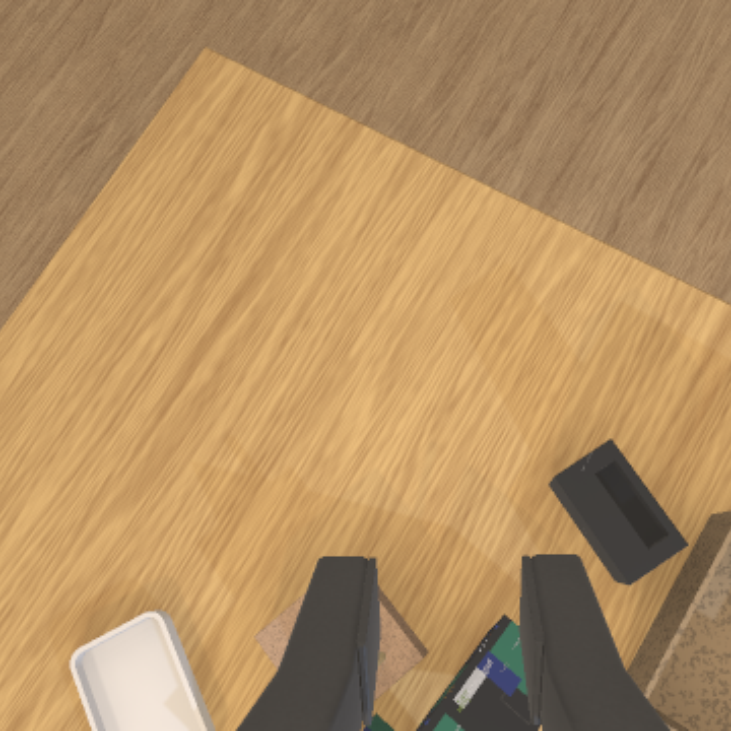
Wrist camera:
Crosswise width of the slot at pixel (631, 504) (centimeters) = 1.4cm
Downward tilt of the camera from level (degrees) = 72 degrees
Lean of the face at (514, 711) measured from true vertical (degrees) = 59 degrees
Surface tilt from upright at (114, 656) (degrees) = 90 degrees
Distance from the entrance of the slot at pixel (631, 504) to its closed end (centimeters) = 1.2cm
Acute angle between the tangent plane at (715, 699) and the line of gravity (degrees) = 90 degrees
